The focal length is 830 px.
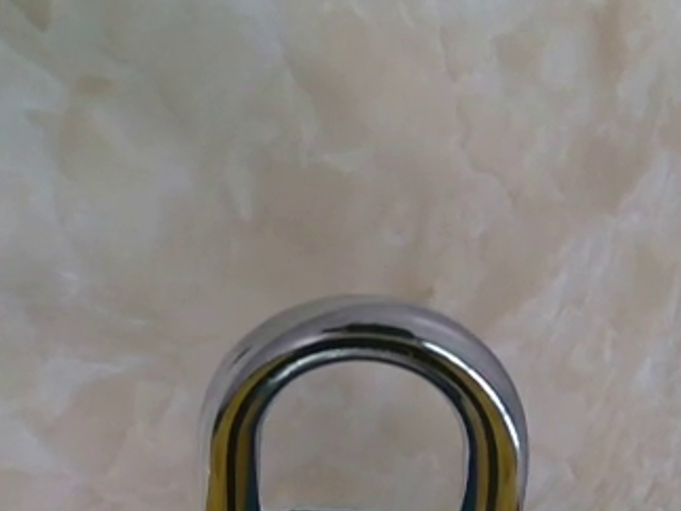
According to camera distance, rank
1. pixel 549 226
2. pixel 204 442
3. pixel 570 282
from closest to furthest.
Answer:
pixel 204 442, pixel 549 226, pixel 570 282

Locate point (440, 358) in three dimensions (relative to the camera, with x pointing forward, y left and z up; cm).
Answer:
(7.6, -0.9, -1.0)

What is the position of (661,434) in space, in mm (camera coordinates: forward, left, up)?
(453, -179, -100)

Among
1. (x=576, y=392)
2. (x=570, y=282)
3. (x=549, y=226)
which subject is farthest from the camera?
(x=576, y=392)

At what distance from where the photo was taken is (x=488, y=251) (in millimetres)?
298

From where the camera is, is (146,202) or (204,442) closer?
(204,442)

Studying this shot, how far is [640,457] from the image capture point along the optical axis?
0.44 m

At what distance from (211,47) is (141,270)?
0.06 meters

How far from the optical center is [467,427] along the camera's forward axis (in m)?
0.08

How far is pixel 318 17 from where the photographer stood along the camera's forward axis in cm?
22.1

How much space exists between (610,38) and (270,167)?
0.17 meters

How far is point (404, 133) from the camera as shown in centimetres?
25.3

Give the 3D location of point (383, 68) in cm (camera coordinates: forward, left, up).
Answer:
(24.1, -1.2, 5.3)

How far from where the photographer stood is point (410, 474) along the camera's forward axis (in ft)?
0.97

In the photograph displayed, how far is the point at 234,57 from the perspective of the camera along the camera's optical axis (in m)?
0.20

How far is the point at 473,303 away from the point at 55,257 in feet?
0.53

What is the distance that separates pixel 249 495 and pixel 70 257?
12.1 centimetres

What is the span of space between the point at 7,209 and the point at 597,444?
31.6 centimetres

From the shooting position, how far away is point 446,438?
1.007 ft

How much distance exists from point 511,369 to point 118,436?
0.568 feet

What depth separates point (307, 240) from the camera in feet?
0.77

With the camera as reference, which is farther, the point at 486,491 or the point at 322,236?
the point at 322,236

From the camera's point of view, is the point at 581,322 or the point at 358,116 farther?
the point at 581,322
